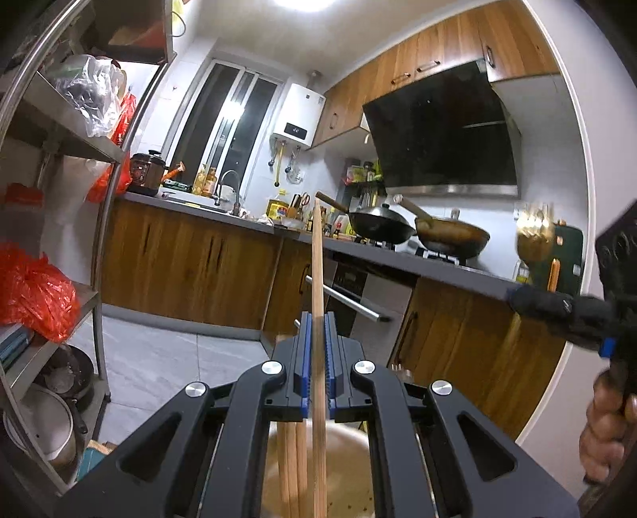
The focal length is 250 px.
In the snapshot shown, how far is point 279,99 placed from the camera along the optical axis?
1916 millimetres

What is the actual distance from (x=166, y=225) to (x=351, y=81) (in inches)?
66.77

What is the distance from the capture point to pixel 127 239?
1110 millimetres

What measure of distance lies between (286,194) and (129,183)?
1264 mm

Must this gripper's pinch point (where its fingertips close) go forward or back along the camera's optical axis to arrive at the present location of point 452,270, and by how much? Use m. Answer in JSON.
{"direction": "forward", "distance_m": 0.363}

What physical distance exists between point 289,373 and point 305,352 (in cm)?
1.2

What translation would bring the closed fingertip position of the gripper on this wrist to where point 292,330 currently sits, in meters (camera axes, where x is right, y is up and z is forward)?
(-0.115, -0.311, 1.068)

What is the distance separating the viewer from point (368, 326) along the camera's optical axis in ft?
2.435

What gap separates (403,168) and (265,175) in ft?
3.783

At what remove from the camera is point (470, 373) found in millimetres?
414

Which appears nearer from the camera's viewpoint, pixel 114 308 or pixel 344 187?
pixel 114 308

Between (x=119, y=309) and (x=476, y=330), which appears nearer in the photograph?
(x=476, y=330)

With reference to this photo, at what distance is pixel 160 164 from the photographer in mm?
1255

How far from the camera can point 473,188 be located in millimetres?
969

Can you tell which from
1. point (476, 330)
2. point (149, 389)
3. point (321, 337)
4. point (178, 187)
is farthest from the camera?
point (178, 187)

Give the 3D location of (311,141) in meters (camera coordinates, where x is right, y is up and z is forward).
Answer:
(-0.033, 1.015, 1.907)

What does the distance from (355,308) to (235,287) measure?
3.143 ft

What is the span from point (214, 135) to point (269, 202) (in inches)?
31.96

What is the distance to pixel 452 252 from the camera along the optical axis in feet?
2.588

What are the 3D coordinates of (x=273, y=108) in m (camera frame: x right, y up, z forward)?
(-0.395, 1.451, 1.976)

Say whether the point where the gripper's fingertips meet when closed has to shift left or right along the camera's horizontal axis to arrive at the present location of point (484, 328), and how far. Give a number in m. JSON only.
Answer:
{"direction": "right", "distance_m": 0.359}

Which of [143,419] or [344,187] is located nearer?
[143,419]

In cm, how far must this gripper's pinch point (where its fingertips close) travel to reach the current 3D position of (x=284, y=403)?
6.4

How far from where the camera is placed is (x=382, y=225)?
1116mm

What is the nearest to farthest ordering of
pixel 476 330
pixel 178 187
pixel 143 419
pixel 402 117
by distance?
pixel 476 330, pixel 143 419, pixel 402 117, pixel 178 187

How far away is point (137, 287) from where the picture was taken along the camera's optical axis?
1183 millimetres

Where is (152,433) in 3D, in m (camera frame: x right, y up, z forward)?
(-0.046, -0.048, 0.045)
